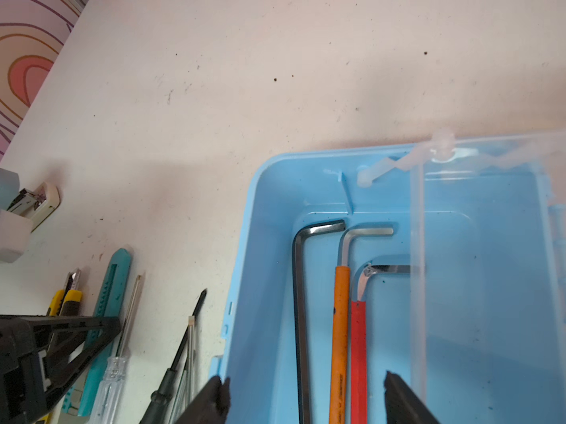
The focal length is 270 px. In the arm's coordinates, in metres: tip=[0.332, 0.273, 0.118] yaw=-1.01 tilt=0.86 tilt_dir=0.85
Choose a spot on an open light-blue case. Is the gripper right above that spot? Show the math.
Open light-blue case: pixel (247, 247)
Where the gripper would land: (341, 366)
Error right in the image ~ -0.043 m
Error up in the image ~ 0.065 m
Image right, in the arm's axes = (cos(yaw), sin(yaw)) = (cos(-1.01), sin(-1.01)) = (0.532, -0.847)
Image up, in the arm's axes = (-sin(yaw), cos(yaw)) = (0.847, 0.532)
Move = error right * image right + error up * image up = -0.043 * (0.532, -0.847) + 0.065 * (0.847, 0.532) = (0.032, 0.071) m
Goal = tip + move = (0.332, 0.273) + (0.032, 0.071) = (0.364, 0.344) m
Length of the move = sqrt(0.032**2 + 0.071**2) = 0.078 m
Lined up (within 0.02 m)? 0.078 >= 0.02, so no
